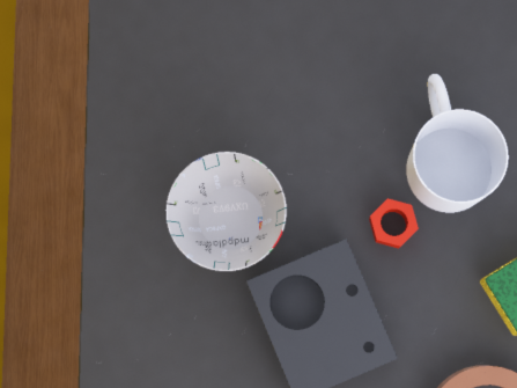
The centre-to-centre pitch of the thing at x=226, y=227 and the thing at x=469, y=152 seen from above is 205 mm.
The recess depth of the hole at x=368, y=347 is 7 mm.
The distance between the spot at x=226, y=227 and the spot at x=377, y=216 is 138 mm.
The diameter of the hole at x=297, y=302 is 48 mm.
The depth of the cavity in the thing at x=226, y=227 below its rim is 45 mm.
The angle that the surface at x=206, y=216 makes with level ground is 0°.
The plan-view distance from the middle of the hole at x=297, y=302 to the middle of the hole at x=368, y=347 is 73 mm.
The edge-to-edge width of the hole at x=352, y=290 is 11 mm.
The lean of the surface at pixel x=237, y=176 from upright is 26°.
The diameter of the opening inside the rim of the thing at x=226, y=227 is 101 mm.
